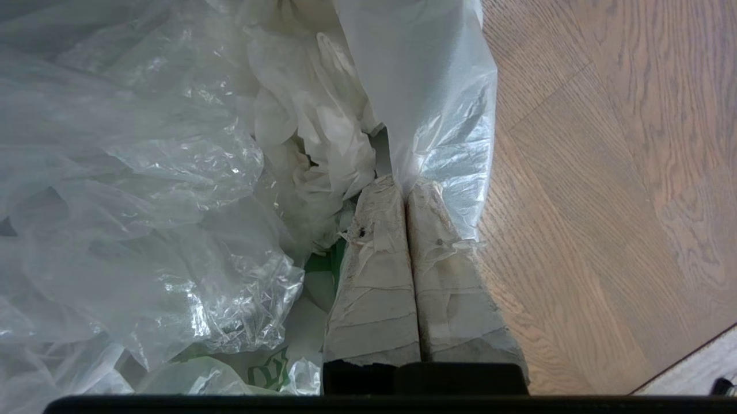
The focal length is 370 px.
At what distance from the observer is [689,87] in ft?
1.554

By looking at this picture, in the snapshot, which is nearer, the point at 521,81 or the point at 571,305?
the point at 521,81

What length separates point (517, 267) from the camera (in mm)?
558

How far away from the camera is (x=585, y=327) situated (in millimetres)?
658

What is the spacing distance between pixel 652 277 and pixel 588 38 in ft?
1.463

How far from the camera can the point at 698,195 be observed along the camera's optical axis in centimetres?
56.5

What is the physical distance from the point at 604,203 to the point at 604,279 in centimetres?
15.1

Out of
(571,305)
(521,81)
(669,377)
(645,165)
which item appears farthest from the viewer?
(669,377)

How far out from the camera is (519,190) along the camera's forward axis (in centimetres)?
49.6

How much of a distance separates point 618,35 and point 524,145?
0.514ft

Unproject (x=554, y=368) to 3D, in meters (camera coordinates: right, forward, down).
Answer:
(0.346, 0.695, 0.300)

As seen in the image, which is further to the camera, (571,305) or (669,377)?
(669,377)

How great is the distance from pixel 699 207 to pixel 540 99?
14.30 inches

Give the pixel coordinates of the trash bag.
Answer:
(425,86)

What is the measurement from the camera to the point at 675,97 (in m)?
0.476

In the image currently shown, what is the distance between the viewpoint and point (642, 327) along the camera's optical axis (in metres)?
0.693

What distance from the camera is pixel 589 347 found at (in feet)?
2.255

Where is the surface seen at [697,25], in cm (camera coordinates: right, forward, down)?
(38.7, 43.7, -21.8)
